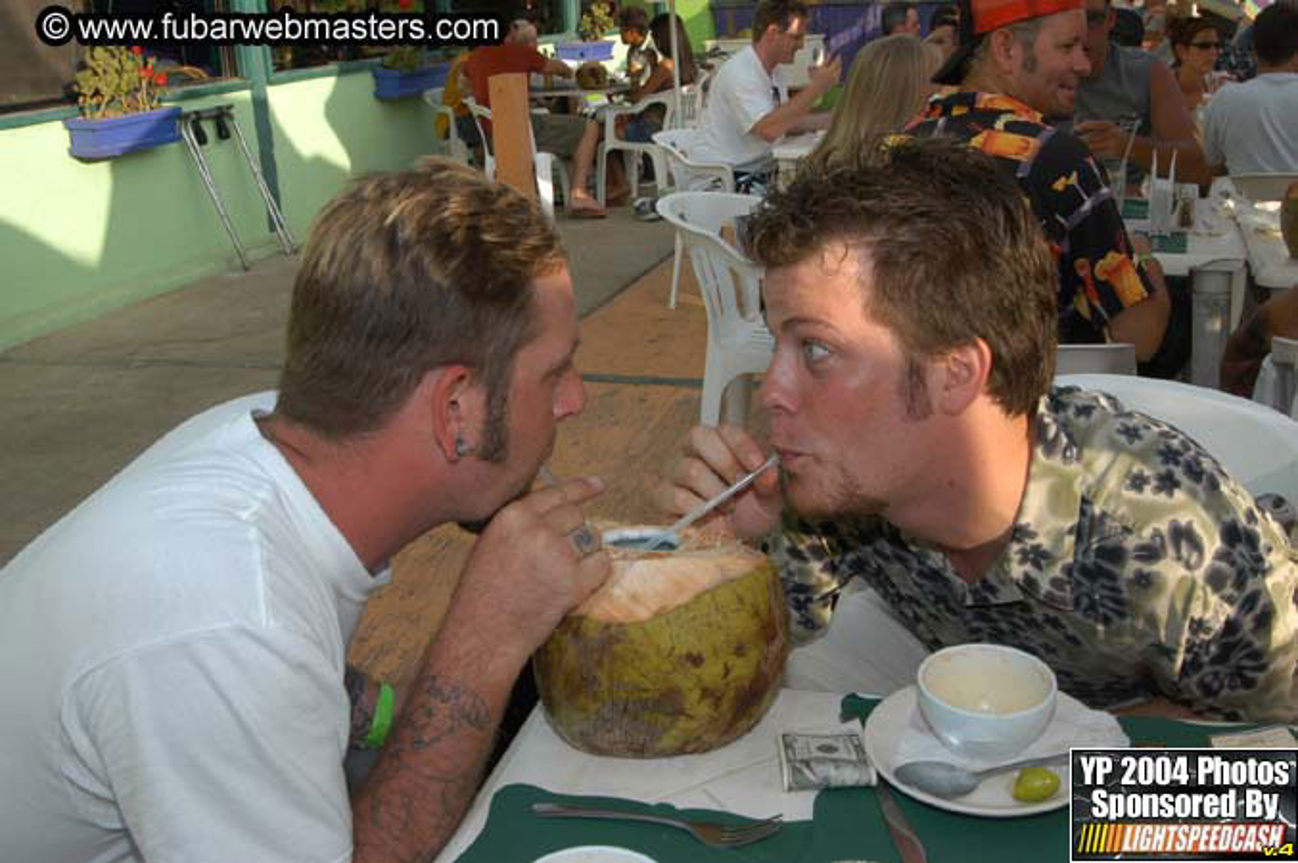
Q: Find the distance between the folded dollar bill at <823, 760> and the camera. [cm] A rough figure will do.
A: ~130 cm.
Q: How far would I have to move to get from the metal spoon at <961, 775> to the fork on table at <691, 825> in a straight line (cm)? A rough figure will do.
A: ~19 cm.
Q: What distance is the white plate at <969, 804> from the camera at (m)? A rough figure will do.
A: ~1.25 m.
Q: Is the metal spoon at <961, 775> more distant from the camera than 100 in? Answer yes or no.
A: No.
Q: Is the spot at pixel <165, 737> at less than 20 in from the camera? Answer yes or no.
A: No.
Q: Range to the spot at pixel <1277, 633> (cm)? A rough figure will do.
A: ~140 cm.
